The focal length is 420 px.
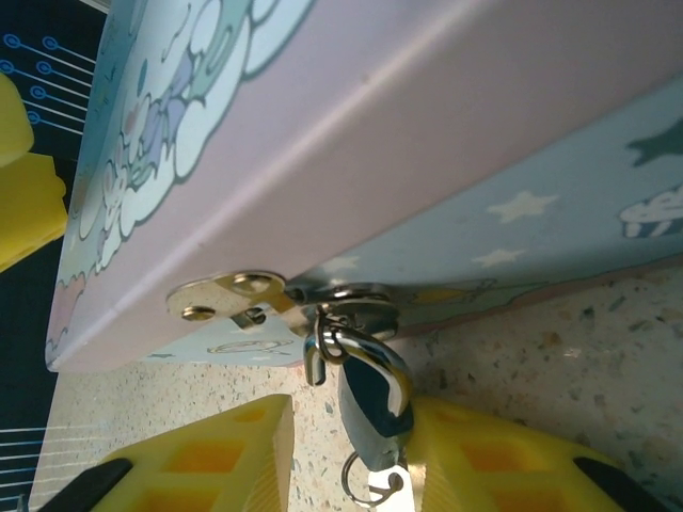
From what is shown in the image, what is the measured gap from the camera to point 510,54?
31mm

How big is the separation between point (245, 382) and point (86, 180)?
10.1cm

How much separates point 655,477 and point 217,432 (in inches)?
2.92

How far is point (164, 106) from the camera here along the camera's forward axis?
66 millimetres

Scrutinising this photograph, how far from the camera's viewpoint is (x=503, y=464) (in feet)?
0.235

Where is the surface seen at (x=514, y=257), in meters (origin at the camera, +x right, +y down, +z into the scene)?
(0.026, 0.000, 0.064)

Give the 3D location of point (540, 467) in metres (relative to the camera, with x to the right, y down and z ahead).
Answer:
(0.029, 0.031, 0.061)

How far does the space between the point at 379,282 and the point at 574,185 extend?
0.106ft

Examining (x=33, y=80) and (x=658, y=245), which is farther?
(x=33, y=80)

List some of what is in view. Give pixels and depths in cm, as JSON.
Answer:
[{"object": "metal hasp", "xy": [228, 294], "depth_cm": 6.3}, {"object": "padlock", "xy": [374, 400], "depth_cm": 8.5}, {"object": "pastel tin", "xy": [352, 96], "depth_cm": 3.4}, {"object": "key", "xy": [390, 489], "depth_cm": 10.7}]

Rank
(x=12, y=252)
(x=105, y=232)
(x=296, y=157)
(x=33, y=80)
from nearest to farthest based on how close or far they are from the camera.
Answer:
1. (x=296, y=157)
2. (x=105, y=232)
3. (x=12, y=252)
4. (x=33, y=80)

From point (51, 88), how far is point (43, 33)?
0.073 m

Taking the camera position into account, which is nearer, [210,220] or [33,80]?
[210,220]

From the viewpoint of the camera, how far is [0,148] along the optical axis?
0.240 ft

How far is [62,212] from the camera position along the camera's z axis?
0.547 ft

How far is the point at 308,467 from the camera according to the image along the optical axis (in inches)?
5.27

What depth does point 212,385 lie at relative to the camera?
7.73 inches

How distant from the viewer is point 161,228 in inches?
2.25
